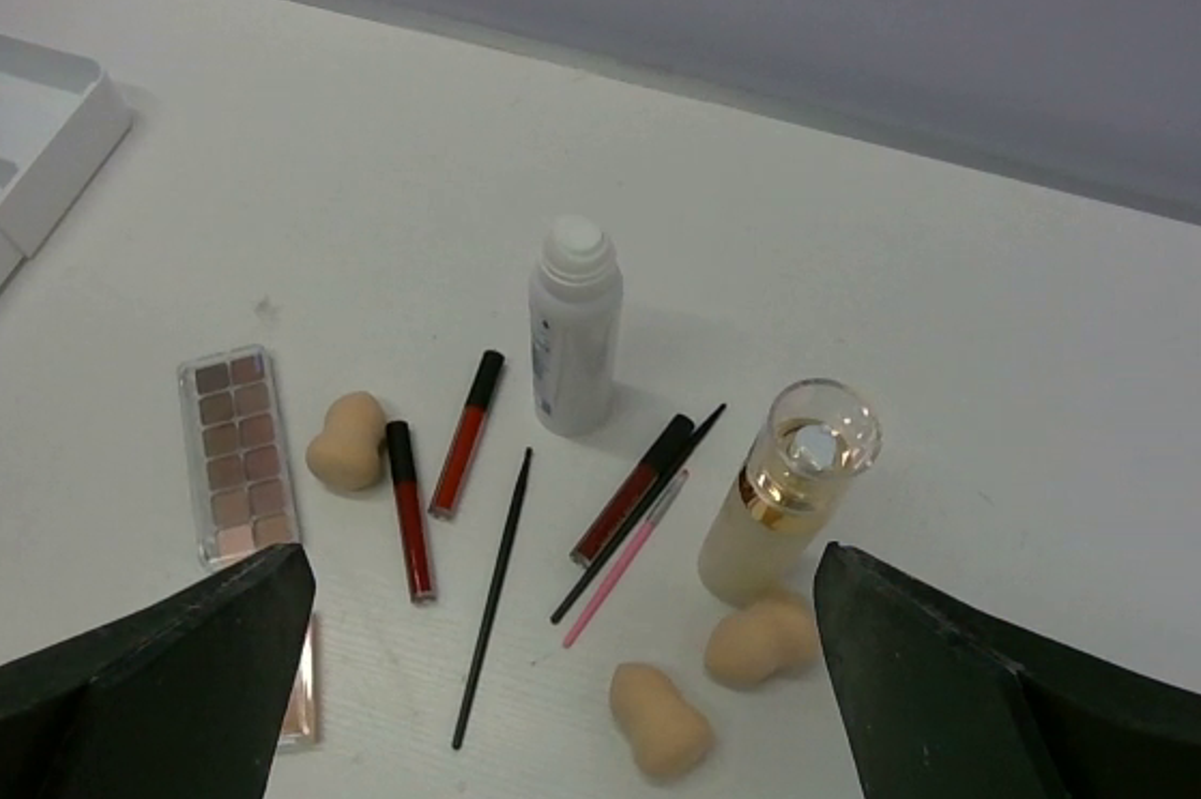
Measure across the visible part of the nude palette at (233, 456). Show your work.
Real size ≈ 5.4 cm
Opposite edges: (188, 464), (284, 449)
Size in pixels = √((284 - 188)² + (464 - 449)²) = 97 px
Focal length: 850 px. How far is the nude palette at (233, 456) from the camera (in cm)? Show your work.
Distance = focal length · real size / size in pixels = 850 · 5.4 / 97 = 47.3 cm
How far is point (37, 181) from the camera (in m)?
0.516
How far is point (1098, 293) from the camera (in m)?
0.524
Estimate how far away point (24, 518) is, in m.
0.458
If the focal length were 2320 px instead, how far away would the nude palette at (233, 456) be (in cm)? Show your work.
Distance = focal length · real size / size in pixels = 2320 · 5.4 / 97 = 129.2 cm
